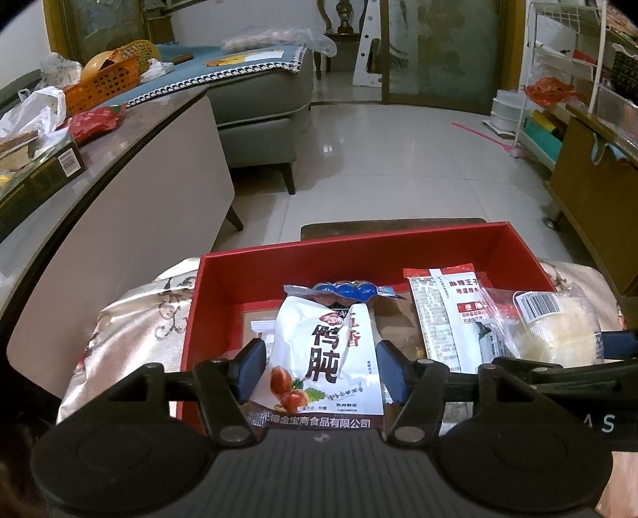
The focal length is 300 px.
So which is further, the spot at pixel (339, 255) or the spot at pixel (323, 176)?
the spot at pixel (323, 176)
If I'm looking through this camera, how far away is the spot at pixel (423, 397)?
7.6cm
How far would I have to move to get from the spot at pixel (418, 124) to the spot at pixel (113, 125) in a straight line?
129.1cm
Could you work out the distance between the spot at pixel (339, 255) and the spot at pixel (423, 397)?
17.6cm
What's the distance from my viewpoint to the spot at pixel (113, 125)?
36.4cm
